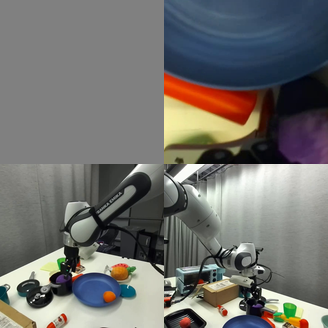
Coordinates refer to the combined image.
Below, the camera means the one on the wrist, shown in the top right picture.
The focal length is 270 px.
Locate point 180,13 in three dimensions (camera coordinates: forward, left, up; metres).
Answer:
(0.249, 0.056, 0.059)

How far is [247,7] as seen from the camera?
0.239 m

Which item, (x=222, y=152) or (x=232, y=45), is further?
(x=232, y=45)

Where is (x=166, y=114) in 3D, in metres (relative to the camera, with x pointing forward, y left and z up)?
(0.301, 0.083, -0.035)

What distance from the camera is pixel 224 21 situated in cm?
24.6

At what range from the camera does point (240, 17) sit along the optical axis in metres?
0.243

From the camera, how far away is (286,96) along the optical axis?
216 mm

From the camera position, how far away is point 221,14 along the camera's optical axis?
0.245 meters

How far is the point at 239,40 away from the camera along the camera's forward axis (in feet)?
0.816

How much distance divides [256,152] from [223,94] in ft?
0.472

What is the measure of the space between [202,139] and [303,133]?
0.479 ft

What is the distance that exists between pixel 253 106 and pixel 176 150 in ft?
0.253

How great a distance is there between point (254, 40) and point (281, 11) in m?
0.035

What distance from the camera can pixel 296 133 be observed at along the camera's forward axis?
0.198 m

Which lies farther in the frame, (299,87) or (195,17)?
(195,17)

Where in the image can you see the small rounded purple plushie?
[307, 142]

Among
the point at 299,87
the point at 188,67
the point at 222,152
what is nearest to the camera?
the point at 222,152

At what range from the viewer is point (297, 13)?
0.770 ft
